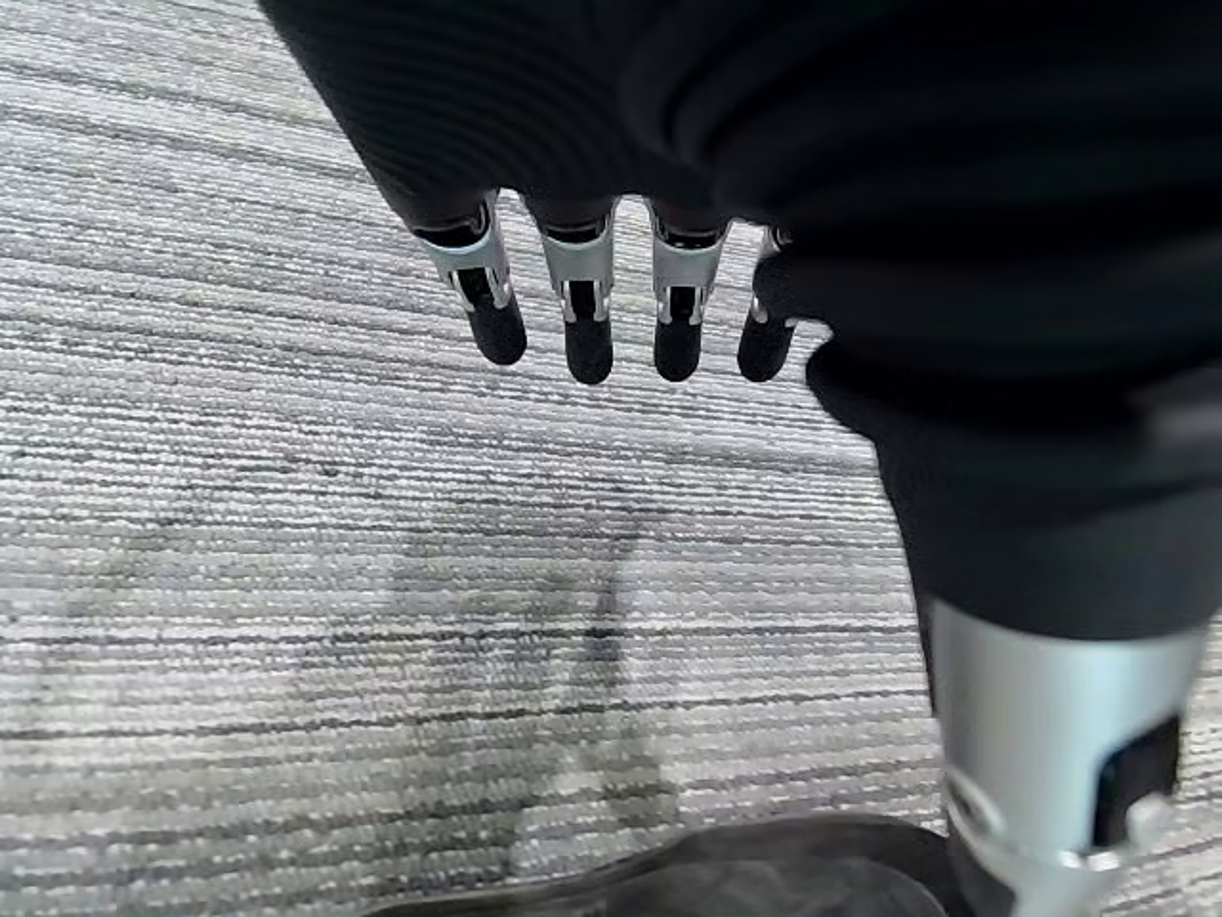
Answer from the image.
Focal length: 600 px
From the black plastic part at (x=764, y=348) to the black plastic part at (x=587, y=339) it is 5.3 centimeters.
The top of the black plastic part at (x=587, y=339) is 10.4 centimeters above the floor.
